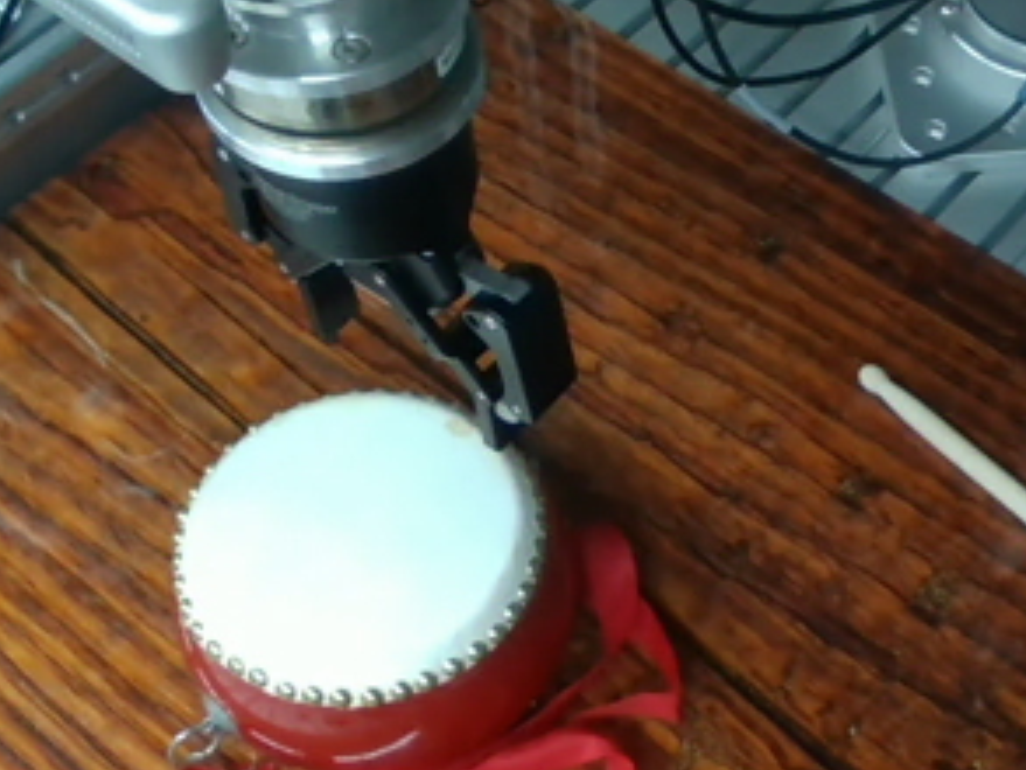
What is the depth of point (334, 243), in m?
0.526
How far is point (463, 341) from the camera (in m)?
0.582
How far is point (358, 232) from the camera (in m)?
0.522
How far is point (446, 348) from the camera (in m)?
0.578
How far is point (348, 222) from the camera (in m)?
0.518
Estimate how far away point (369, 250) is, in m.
0.529
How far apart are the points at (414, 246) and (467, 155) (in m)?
0.035
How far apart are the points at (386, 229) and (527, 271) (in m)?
0.050
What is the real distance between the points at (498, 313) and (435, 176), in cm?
5.0
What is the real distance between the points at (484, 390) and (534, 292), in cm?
5.5
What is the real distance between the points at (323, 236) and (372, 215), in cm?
2.0
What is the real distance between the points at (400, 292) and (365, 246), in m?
0.039
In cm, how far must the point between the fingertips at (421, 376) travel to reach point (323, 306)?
4.8
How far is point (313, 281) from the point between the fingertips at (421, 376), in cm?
5.6
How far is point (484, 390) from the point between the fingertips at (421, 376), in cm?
7.3
